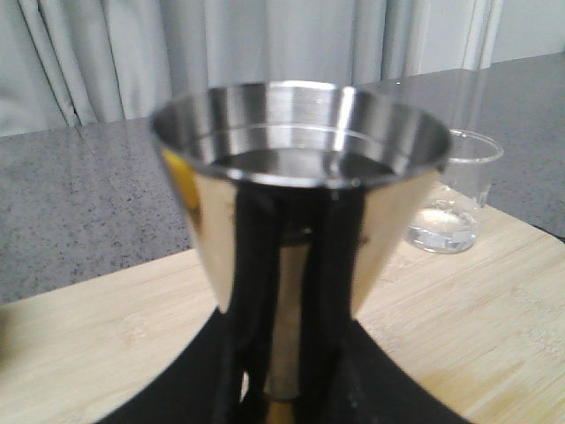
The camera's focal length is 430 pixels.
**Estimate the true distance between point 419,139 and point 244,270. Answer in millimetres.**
51 millimetres.

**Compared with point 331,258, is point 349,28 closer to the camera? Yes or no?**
No.

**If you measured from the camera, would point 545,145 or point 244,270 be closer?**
Point 244,270.

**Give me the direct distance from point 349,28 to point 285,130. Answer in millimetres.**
591 millimetres.

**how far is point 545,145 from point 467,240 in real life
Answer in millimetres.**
279 millimetres.

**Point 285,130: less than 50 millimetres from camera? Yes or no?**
No.

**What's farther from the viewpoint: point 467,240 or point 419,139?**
Point 467,240.

